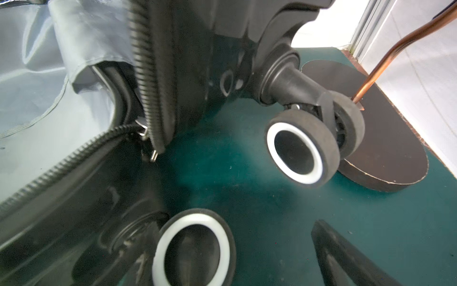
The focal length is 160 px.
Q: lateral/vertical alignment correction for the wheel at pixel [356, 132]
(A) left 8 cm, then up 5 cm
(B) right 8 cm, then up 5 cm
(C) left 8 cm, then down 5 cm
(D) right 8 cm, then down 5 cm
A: B
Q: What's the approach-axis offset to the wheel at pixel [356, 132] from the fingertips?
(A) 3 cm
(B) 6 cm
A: A
